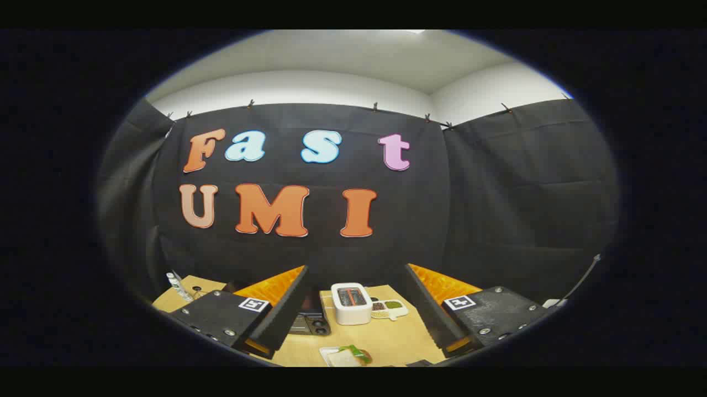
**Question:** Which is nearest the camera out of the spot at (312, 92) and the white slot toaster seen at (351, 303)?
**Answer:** white slot toaster seen at (351, 303)

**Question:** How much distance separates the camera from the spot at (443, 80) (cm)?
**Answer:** 124.2

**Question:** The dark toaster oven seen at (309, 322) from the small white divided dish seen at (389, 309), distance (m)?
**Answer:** 0.380

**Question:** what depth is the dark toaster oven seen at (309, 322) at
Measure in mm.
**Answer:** 413

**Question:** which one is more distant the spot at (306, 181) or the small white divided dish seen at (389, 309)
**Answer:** spot at (306, 181)

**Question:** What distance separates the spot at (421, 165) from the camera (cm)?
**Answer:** 97.4

